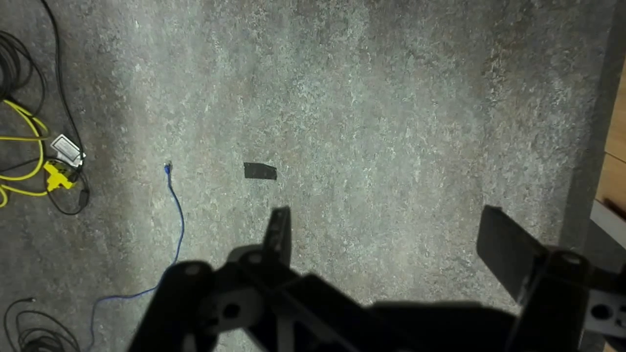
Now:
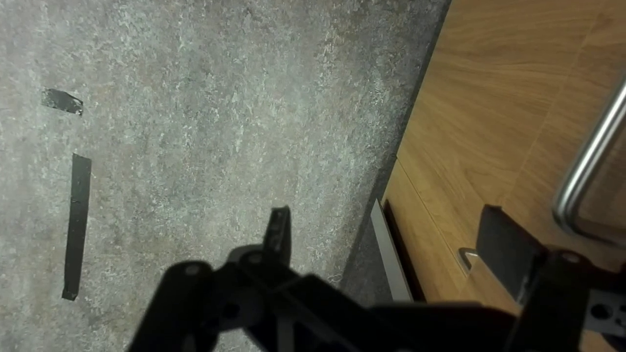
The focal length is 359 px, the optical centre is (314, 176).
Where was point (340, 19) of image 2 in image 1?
[504, 33]
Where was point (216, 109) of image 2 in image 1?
[392, 147]
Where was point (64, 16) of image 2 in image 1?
[256, 102]
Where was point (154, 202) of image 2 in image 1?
[345, 243]
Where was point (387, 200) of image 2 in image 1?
[607, 199]
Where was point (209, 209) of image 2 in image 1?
[396, 241]
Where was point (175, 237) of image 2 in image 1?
[368, 272]
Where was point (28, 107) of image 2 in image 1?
[235, 182]
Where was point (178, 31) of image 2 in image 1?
[349, 88]
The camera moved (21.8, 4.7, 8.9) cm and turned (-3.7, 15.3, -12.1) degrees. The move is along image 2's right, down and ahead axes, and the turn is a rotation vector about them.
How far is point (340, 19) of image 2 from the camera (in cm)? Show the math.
In image 1: (504, 33)
Lens distortion: small
With the camera's turn undone = (504, 33) rotated by (3.7, -15.3, 12.1) degrees = (423, 53)
Parallax in x = 423 - 340 = 83 px
Pixels from centre = 423 - 314 = 109 px
Depth = (focal length × move right - pixels from centre × move ahead) / parallax = (359 × 21.8 - 109 × 8.9) / 83 = (7826.2 - 970.1) / 83 = 6856.1 / 83 = 82.6 cm
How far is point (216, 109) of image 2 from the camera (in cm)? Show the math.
In image 1: (392, 147)
Lens distortion: small
With the camera's turn undone = (392, 147) rotated by (3.7, -15.3, 12.1) degrees = (302, 131)
Parallax in x = 302 - 216 = 86 px
Pixels from centre = 302 - 314 = -12 px
Depth = (focal length × move right - pixels from centre × move ahead) / parallax = (359 × 21.8 - (-12) × 8.9) / 86 = (7826.2 - (-106.8)) / 86 = 7933 / 86 = 92.2 cm
